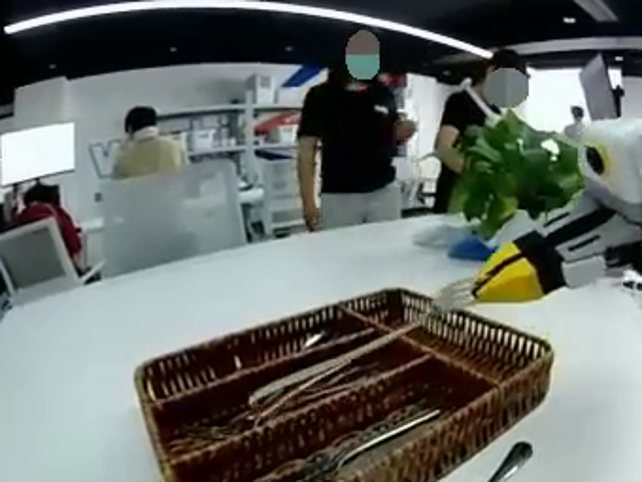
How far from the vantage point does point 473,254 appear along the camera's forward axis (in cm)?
86.7

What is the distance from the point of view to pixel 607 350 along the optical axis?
394 mm

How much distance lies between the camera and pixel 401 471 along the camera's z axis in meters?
0.228

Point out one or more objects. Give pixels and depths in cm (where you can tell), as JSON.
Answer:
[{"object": "silver fork", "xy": [344, 363], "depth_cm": 39.7}, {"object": "white counter", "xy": [23, 439]}, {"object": "brown wicker tray", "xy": [505, 392], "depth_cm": 28.4}]

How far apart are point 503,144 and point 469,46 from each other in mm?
4770

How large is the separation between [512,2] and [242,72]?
3178 millimetres

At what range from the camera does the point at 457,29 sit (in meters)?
4.264

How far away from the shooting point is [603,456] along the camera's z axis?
0.229 metres

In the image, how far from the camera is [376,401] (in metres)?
0.323

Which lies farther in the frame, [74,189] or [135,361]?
[74,189]

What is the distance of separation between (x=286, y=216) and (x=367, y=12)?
8.394 feet

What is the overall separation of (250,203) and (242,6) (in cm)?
188.0

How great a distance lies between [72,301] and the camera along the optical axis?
0.782 meters

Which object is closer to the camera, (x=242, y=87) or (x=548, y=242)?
(x=548, y=242)

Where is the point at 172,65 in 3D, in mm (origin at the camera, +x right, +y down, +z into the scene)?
(-1790, -2054, 4107)

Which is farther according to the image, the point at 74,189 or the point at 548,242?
the point at 74,189

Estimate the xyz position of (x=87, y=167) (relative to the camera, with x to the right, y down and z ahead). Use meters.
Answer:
(-2.677, -0.910, 3.929)

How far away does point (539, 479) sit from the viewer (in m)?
0.226
